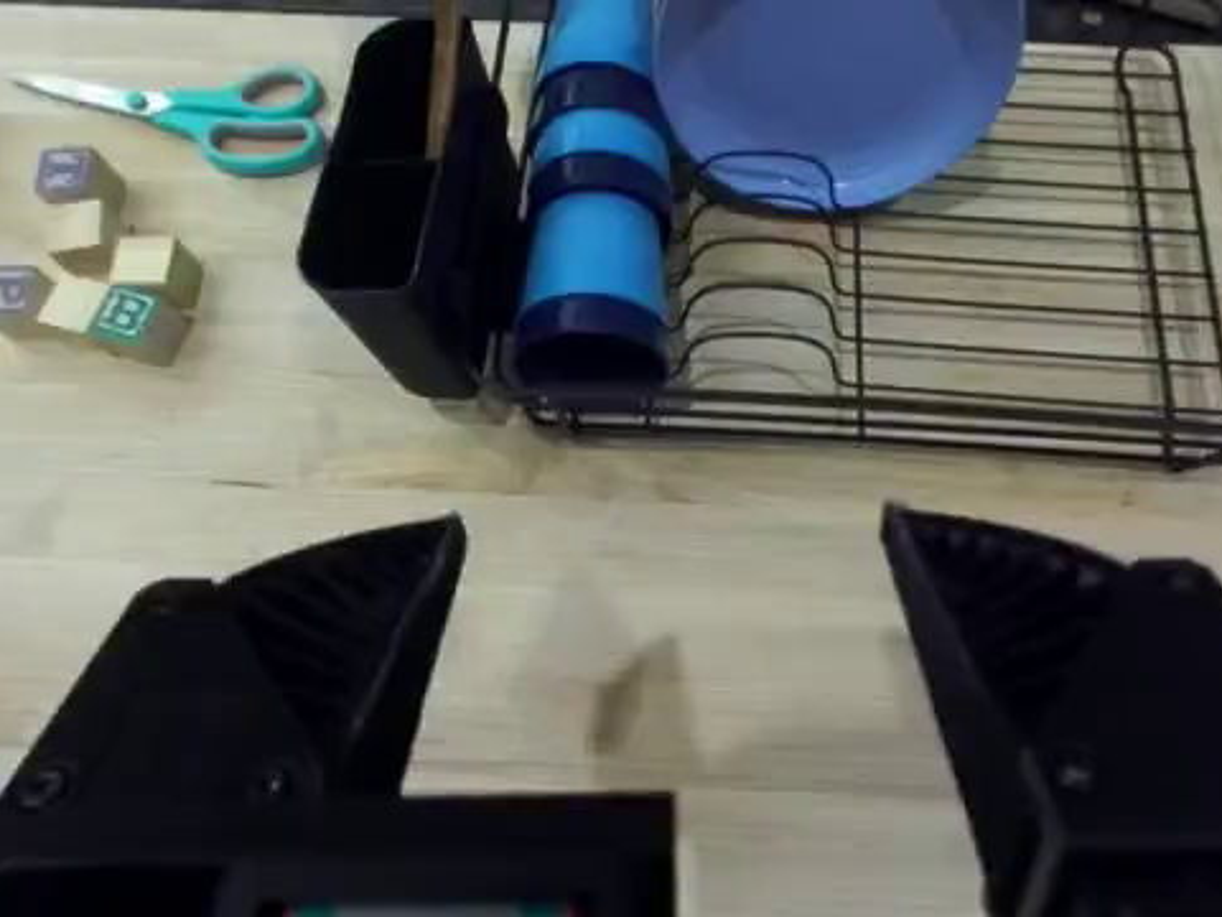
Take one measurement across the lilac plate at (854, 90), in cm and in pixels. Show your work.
Actual size ≈ 17.0 cm
Edge pixels: (663, 106), (999, 106)
Size in pixels = 999 - 663 = 336 px
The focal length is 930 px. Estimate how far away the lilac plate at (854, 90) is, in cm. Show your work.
Distance from the camera = focal length × actual size / size in pixels = 930 × 17.0 / 336 = 47.1 cm
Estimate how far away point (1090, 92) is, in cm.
57.5
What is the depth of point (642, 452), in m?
0.492
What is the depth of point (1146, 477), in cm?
48.5
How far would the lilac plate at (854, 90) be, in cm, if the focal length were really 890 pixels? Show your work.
Distance from the camera = focal length × actual size / size in pixels = 890 × 17.0 / 336 = 45.0 cm
